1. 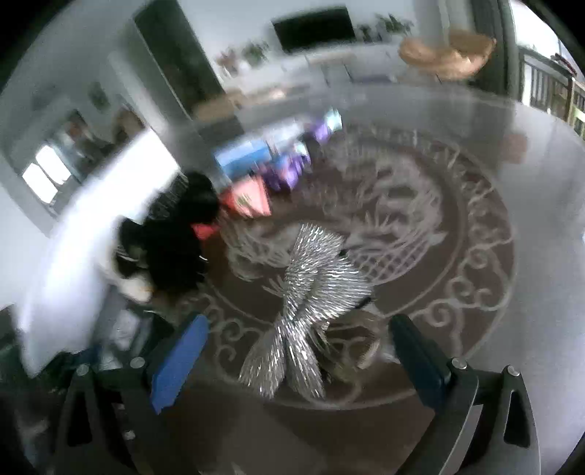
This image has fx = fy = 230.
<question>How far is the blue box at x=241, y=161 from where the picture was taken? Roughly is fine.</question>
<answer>24 cm</answer>
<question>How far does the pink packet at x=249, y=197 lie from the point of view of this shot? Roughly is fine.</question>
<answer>21 cm</answer>
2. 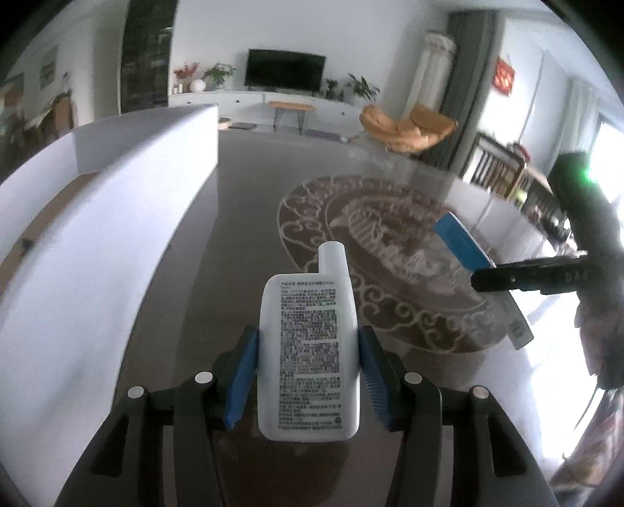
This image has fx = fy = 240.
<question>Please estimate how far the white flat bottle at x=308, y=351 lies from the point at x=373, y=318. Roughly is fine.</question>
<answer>10 cm</answer>
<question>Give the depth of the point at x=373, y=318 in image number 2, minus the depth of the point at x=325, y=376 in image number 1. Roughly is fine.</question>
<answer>7 cm</answer>
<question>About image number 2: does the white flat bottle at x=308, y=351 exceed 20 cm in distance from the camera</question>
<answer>no</answer>
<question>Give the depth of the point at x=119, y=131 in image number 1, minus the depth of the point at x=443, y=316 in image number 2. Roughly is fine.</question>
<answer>236 cm</answer>
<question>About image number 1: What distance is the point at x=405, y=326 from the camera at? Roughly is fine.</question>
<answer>9 cm</answer>
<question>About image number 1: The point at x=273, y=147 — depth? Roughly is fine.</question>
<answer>25 cm</answer>
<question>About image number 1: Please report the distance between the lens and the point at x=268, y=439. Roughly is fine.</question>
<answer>11 cm</answer>
